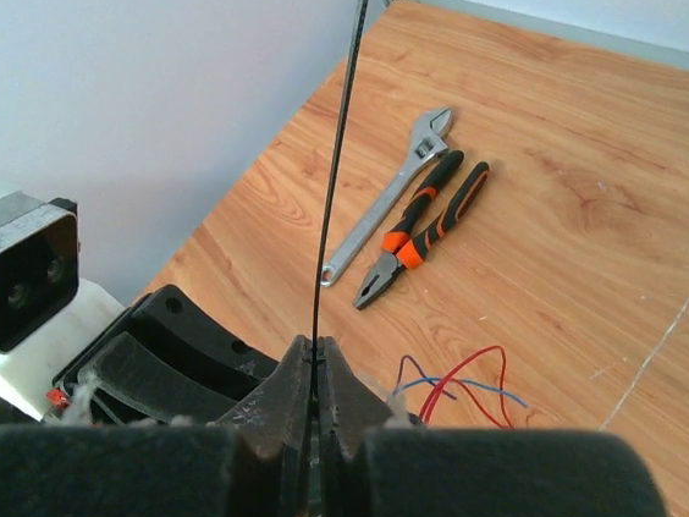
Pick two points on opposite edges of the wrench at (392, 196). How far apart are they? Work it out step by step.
Actual span: about 19.8 cm
Endpoints: (356, 255), (449, 108)
Apparent span = sqrt((449 - 356)^2 + (255 - 108)^2) = 174 px
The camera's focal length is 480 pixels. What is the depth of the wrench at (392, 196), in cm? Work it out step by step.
Depth = focal length * actual span / apparent span = 480 * 19.8 / 174 = 54.6 cm
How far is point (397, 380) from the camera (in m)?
0.46
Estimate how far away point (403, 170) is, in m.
0.54
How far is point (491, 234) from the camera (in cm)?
46.8
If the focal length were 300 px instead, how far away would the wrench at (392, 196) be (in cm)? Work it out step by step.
Depth = focal length * actual span / apparent span = 300 * 19.8 / 174 = 34.1 cm
